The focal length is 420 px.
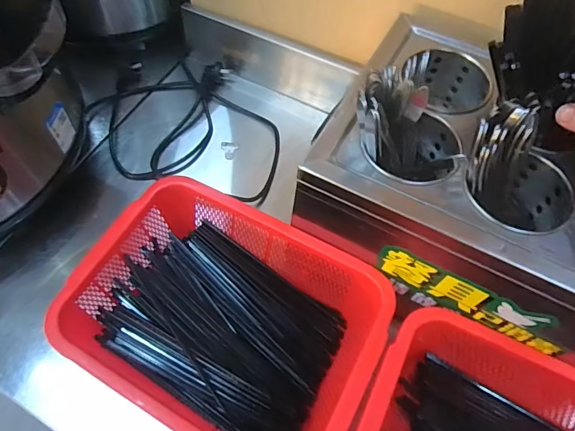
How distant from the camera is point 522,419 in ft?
1.669

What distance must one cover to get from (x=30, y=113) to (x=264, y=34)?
39.0 cm

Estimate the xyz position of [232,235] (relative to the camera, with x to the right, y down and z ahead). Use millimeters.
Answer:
(-77, 29, 582)

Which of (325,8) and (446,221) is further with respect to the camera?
(325,8)

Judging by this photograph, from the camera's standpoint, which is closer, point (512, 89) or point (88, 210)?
point (512, 89)

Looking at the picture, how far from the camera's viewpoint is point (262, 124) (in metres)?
0.747

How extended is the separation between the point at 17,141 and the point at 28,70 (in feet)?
0.613

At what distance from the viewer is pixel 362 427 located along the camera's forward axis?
416 millimetres

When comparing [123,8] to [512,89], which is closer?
[512,89]

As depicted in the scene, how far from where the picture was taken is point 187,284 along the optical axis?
0.532 meters

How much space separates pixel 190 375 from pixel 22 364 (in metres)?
0.277

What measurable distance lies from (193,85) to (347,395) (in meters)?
0.591

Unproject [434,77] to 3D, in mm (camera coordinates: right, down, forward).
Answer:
(185, -175, 566)

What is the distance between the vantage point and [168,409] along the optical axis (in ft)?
1.399

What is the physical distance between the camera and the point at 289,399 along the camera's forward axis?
1.584 ft

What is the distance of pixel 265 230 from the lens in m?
0.542

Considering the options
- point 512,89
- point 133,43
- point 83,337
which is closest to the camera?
point 512,89

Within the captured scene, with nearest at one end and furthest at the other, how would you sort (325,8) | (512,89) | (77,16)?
1. (512,89)
2. (325,8)
3. (77,16)

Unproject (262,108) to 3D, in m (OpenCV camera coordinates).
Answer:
(-0.046, -0.190, 0.765)

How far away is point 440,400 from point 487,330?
0.338 ft

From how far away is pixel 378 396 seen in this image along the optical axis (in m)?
0.433

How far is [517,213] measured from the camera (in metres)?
0.498

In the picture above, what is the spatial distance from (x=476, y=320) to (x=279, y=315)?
0.228 meters
